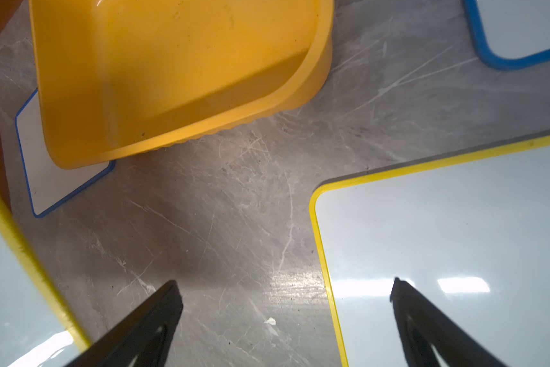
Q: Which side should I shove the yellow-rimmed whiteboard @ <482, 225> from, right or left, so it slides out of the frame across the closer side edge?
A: left
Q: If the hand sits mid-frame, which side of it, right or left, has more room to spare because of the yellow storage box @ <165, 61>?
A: right
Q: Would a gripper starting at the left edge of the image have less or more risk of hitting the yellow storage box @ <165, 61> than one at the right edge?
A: more
